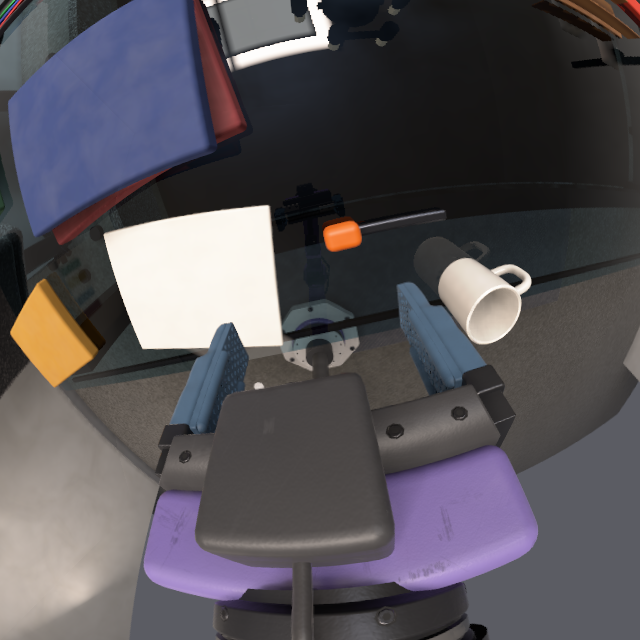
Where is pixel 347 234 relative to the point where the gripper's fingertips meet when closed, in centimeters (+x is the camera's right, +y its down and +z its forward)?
(2.9, -8.8, 10.8)

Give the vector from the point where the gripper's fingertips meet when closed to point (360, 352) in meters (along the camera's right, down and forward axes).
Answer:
(0.200, 0.158, 1.182)

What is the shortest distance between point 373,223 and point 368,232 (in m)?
0.011

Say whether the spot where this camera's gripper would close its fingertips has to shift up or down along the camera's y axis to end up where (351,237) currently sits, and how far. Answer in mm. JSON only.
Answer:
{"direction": "up", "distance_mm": 85}

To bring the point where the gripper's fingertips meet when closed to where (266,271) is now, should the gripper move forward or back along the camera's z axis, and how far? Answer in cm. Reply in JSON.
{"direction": "forward", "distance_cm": 14.4}

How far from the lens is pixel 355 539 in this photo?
0.028 meters

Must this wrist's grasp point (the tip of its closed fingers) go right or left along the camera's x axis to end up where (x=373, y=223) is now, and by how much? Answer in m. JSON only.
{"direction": "right", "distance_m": 0.058}

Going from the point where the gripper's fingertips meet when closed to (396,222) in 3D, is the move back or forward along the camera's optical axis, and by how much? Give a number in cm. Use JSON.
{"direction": "forward", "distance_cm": 11.7}

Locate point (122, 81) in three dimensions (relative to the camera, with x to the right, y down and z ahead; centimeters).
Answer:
(-17.3, -20.9, 13.0)

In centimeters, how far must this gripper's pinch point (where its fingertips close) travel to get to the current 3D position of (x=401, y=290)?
5.1

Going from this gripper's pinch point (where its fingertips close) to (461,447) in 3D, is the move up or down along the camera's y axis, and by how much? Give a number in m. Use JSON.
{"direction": "down", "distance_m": 0.028}

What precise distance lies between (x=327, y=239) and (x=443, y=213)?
5.31 inches

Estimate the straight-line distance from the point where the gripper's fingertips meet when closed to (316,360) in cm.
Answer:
92.6

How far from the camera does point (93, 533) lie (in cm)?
109.8

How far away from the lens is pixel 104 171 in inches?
6.85

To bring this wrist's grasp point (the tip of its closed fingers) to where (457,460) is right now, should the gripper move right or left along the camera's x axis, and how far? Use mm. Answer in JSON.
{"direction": "right", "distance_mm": 33}

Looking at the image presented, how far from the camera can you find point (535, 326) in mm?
1327

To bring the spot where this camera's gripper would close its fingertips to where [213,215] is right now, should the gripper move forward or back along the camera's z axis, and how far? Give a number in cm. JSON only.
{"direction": "forward", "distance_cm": 10.5}

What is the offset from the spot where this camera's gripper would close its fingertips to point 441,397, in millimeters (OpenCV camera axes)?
(34, 19, -90)
